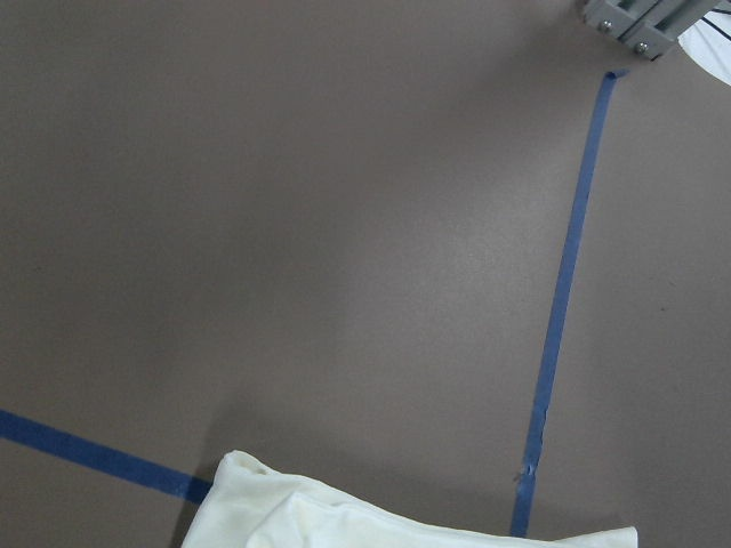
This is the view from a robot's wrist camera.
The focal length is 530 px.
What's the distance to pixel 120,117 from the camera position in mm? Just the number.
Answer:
268
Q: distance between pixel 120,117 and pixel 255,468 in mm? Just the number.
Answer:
185
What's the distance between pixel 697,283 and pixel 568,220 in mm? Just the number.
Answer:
107
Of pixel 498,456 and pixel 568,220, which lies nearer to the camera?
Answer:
pixel 498,456
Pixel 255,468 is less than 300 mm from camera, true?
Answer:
Yes.
